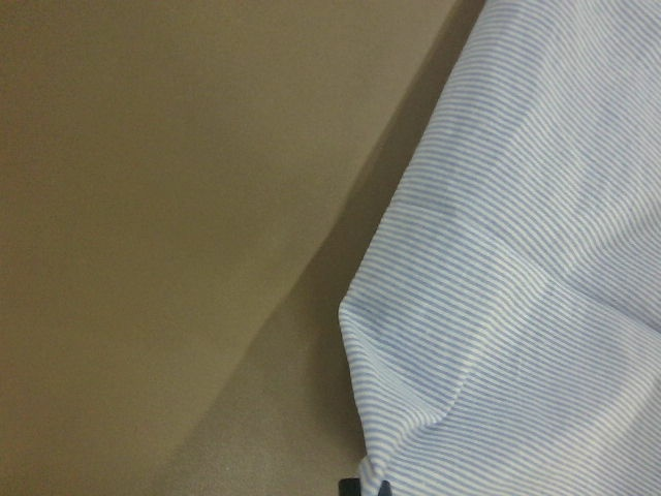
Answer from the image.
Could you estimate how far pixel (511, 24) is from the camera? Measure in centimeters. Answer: 19.1 cm from the camera.
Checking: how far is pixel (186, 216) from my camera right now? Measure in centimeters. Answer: The depth is 17.5 cm.
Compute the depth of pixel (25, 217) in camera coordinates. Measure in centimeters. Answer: It's 16.0 cm away.
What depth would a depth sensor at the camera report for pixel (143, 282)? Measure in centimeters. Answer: 17.2 cm from the camera.
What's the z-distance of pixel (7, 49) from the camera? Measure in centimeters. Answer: About 15.4 cm from the camera.
